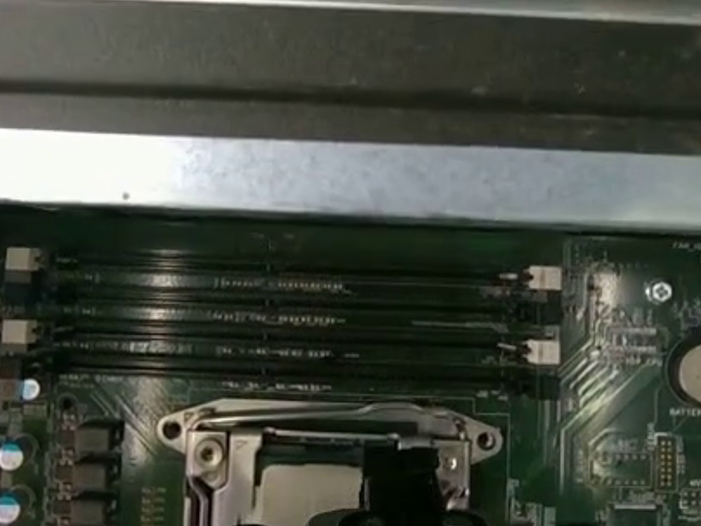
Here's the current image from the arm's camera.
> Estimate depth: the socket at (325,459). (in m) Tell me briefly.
Estimated at 0.205 meters.
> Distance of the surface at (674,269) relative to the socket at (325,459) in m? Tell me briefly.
0.120 meters or so.
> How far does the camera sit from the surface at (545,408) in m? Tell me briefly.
Looks like 0.210 meters.
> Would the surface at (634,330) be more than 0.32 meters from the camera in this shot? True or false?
False
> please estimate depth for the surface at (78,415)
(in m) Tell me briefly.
The surface at (78,415) sits about 0.209 meters away.
